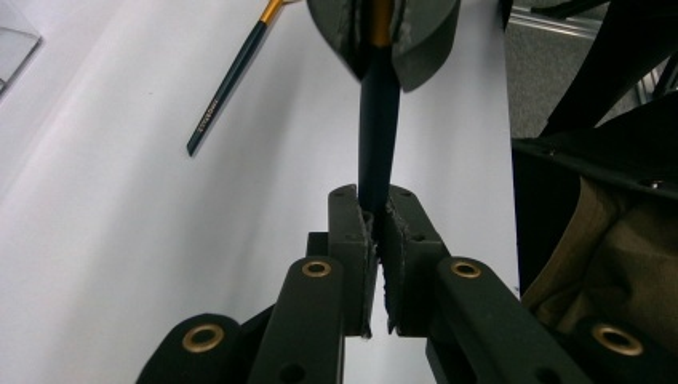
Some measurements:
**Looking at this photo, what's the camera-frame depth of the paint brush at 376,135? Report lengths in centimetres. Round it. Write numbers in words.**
Eight centimetres

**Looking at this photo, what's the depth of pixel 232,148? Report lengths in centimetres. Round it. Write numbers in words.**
Twenty-one centimetres

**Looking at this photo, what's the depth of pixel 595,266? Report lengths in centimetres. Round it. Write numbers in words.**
Twenty-eight centimetres

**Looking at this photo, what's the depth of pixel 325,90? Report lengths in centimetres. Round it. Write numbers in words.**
Twenty-three centimetres

